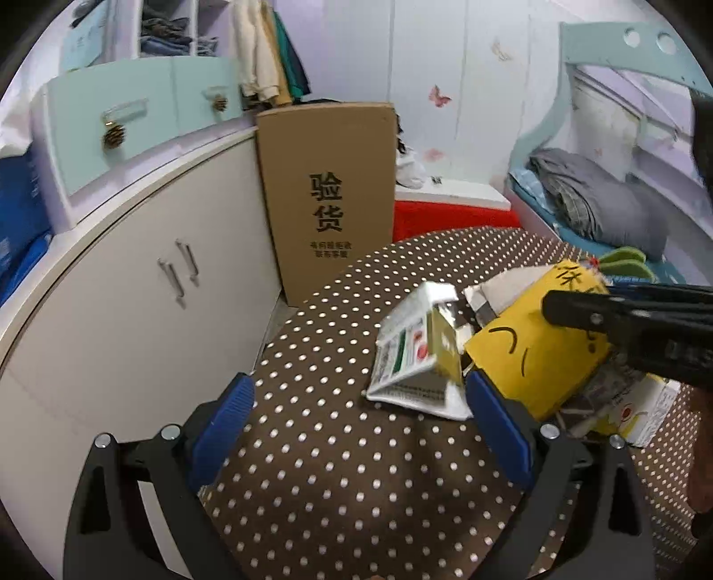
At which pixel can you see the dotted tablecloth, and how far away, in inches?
[321, 490], 5 in

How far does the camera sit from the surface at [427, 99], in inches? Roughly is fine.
About 46 in from the camera.

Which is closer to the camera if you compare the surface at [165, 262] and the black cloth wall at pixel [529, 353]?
I don't see any black cloth wall in this image.

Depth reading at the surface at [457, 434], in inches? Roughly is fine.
Close to 6 in.

